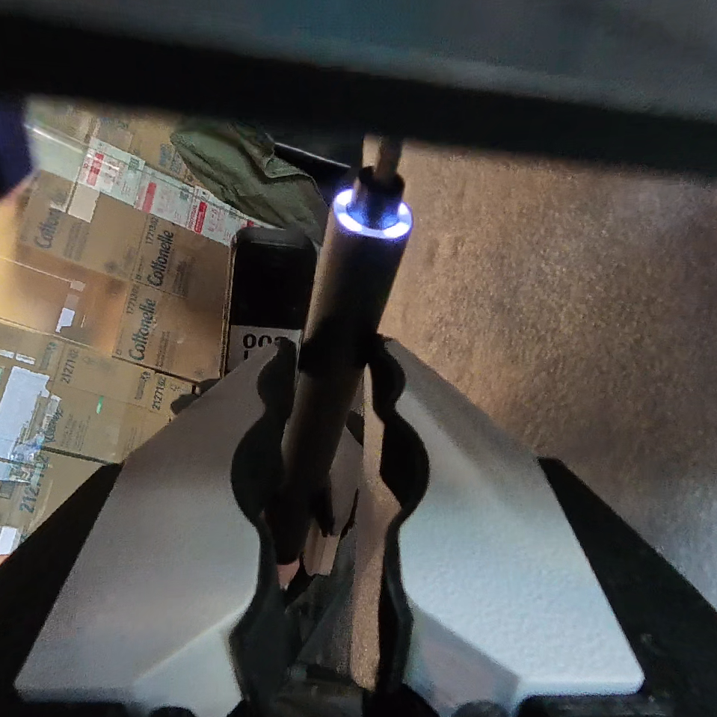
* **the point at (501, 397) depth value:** 14.8 centimetres
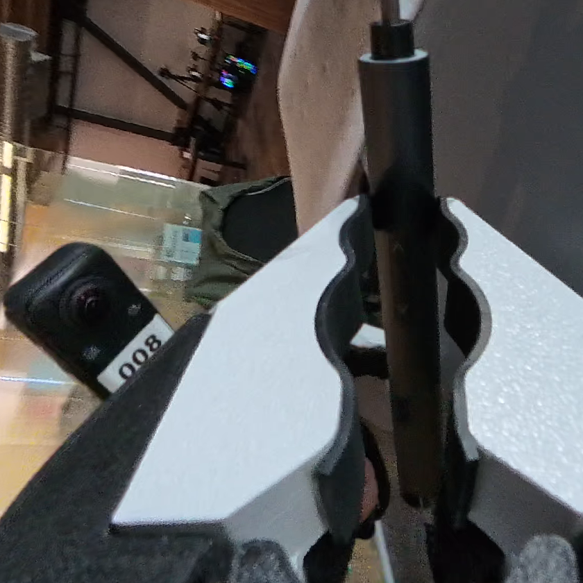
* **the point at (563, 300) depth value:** 8.9 centimetres
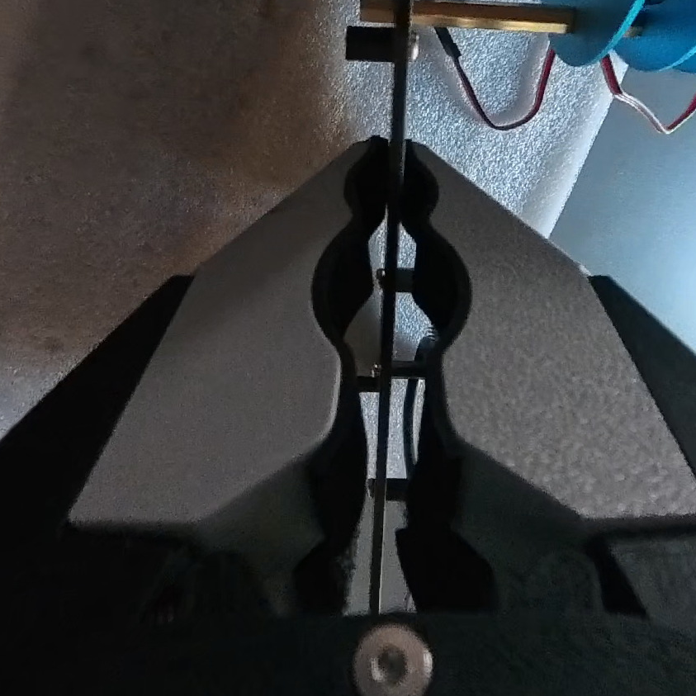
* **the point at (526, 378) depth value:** 8.0 centimetres
